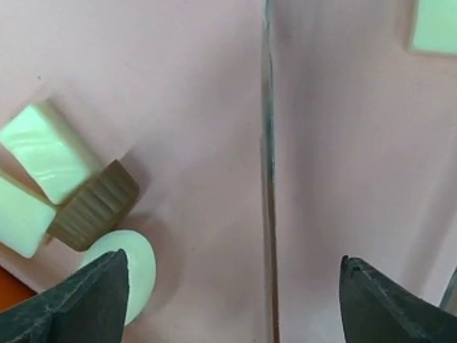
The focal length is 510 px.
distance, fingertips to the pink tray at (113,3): 108 millimetres.
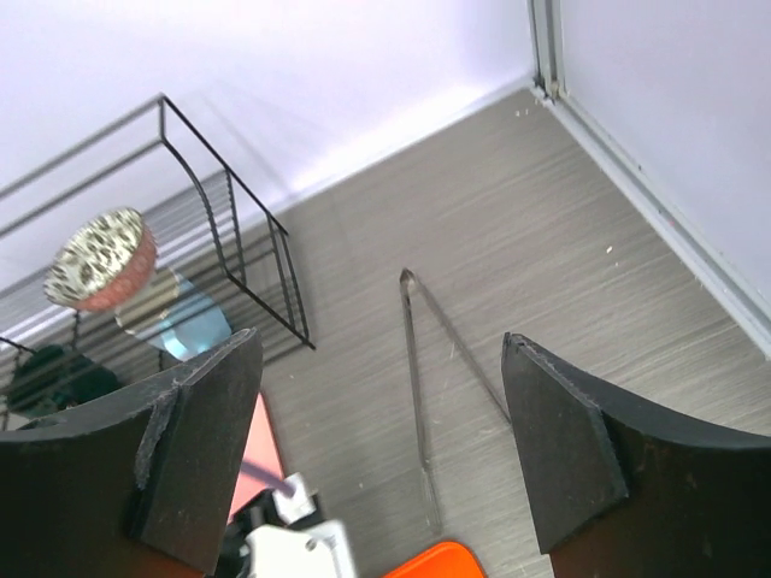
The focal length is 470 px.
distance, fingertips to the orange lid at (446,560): 326 millimetres.
